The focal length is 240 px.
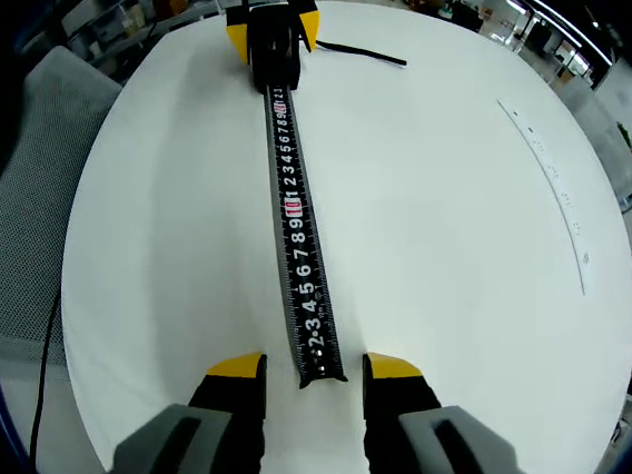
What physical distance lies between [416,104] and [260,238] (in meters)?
0.205

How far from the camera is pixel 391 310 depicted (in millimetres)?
135

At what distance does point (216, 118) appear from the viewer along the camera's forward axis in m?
0.186

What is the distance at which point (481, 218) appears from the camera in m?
0.158

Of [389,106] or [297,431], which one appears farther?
[389,106]

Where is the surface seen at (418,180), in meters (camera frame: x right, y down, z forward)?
(0.080, -0.044, 0.167)

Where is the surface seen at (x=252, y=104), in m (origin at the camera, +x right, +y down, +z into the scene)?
(-0.061, -0.127, 0.193)

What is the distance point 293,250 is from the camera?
5.40 inches

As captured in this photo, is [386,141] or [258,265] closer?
[258,265]

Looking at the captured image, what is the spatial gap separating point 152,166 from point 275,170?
0.121 m

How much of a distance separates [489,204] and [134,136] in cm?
36.2

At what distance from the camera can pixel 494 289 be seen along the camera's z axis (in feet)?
0.456

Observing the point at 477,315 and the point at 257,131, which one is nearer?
the point at 477,315

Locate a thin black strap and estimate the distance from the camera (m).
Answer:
(359, 51), 0.230 m

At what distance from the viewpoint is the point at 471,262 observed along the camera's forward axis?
0.146 meters

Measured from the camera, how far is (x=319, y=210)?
0.156 m

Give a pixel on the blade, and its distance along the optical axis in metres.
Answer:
(296,226), 0.143 metres

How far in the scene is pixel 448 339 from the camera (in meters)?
0.128

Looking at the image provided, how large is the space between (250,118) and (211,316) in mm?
165
